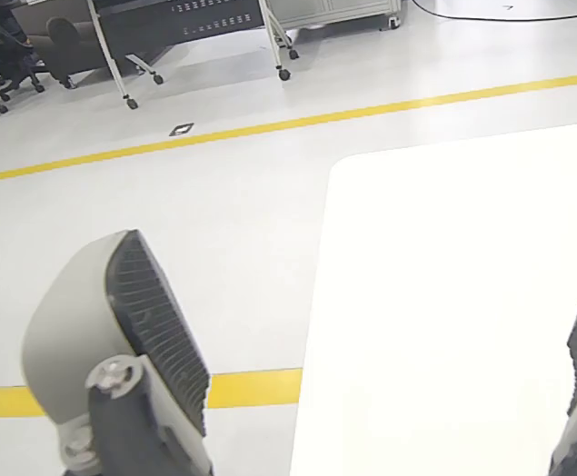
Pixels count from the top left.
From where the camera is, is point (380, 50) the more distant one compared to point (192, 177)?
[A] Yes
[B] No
[A]

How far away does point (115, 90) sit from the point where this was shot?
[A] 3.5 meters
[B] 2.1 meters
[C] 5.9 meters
[A]

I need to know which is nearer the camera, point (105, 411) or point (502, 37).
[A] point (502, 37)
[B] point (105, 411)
[B]

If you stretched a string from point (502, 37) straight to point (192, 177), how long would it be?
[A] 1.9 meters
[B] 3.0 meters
[A]

